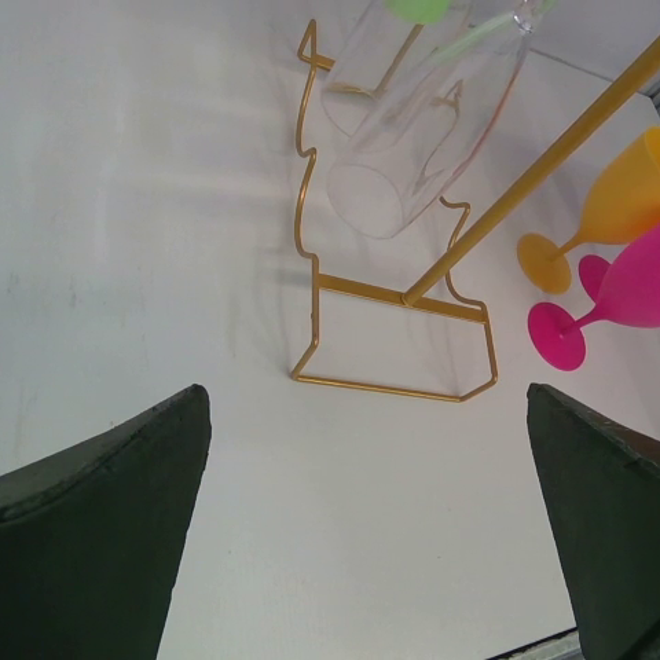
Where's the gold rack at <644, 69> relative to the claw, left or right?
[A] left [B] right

B

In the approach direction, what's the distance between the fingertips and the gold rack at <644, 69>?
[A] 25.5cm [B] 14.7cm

B

